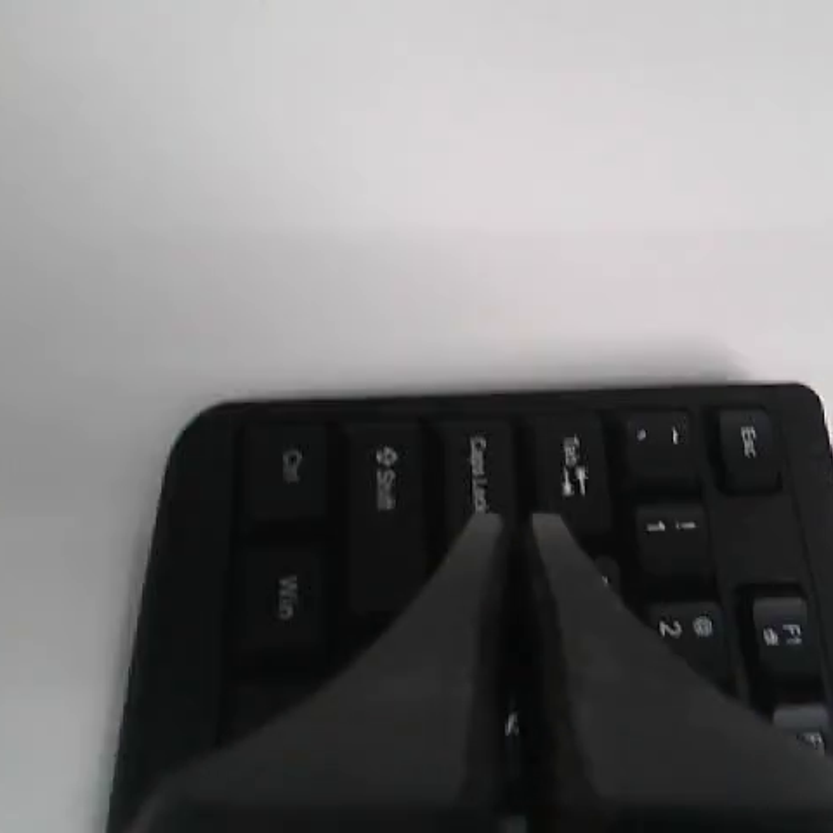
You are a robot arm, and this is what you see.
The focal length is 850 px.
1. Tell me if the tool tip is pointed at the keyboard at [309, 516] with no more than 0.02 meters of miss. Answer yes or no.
no
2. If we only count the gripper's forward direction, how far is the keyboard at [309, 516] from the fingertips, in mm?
47 millimeters from the fingertips.
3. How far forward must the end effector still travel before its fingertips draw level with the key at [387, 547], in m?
0.04 meters more.
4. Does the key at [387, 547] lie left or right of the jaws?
Left, judging by the image.
